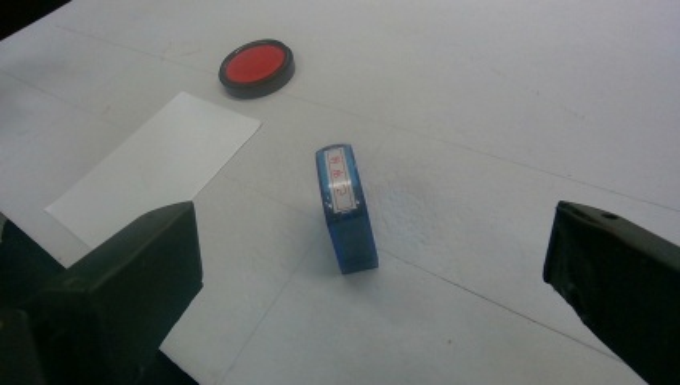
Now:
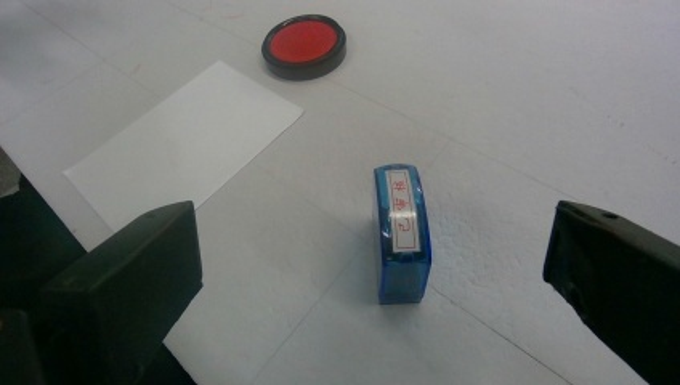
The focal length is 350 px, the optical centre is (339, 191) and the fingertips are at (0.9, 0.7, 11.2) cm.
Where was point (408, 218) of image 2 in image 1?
[344, 183]
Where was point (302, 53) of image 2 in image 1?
[255, 74]
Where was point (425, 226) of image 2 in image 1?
[359, 188]
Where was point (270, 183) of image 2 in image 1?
[236, 188]
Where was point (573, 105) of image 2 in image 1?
[495, 82]
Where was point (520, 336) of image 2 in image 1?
[467, 279]
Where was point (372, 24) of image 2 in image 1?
[316, 41]
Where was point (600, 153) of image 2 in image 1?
[522, 118]
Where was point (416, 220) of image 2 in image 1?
[350, 184]
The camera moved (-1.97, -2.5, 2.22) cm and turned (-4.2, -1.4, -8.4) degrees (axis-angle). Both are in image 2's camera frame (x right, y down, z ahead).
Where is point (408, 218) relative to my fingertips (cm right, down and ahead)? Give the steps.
Same point in image 1: (344, 183)
Lens distortion: small
Without the rotation = (344, 183) rotated by (4.2, 1.4, 8.4) degrees = (356, 159)
Disparity in y = 159 - 218 = -59 px
Pixels from centre = 159 - 191 = -32 px
Depth = (focal length * move down - pixels from centre * move ahead) / disparity = (350 * (-2.5) - (-32) * 2.22) / (-59) = (-875 - (-71.04)) / (-59) = -803.96 / (-59) = 13.6 cm
Right of the camera = (x - centre x) * depth / focal length = (408 - 339) * 13.6 / 350 = 2.7 cm
Down from the camera = (y - centre y) * depth / focal length = (218 - 191) * 13.6 / 350 = 1.0 cm
From the fingertips = (right, down, depth) - fingertips = (2.7, 1.0, 13.6) - (0.9, 0.7, 11.2) = (1.8, 0.3, 2.4) cm
If I closed now, would that point be between the fingertips? no
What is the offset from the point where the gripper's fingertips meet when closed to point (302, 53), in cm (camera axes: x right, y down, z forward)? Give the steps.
Same point in image 1: (255, 74)
Lens distortion: small
Without the rotation = (255, 74) rotated by (4.2, 1.4, 8.4) degrees = (282, 35)
Disparity in x = 282 - 302 = -20 px
Pixels from centre = 282 - 339 = -57 px
Depth = (focal length * move right - pixels from centre * move ahead) / disparity = (350 * (-1.97) - (-57) * 2.22) / (-20) = (-689.5 - (-126.54)) / (-20) = -562.96 / (-20) = 28.1 cm
Right of the camera = (x - centre x) * depth / focal length = (302 - 339) * 28.1 / 350 = -3.0 cm
Down from the camera = (y - centre y) * depth / focal length = (53 - 191) * 28.1 / 350 = -11.1 cm
From the fingertips = (right, down, depth) - fingertips = (-3.0, -11.1, 28.1) - (0.9, 0.7, 11.2) = (-3.9, -11.8, 16.9) cm
If I closed now, would that point be between the fingertips? no
